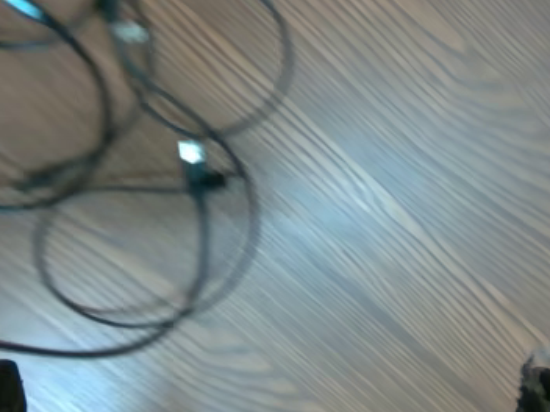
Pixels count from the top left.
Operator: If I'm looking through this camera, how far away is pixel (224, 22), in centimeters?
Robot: I'd estimate 36.3cm.
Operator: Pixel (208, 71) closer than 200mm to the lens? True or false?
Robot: false
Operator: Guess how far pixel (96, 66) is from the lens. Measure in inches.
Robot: Around 14.1in.
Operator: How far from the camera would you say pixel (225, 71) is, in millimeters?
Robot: 367mm.
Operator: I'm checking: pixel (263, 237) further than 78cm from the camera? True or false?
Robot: false
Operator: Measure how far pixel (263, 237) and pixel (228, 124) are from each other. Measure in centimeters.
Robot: About 8.9cm, straight-line.
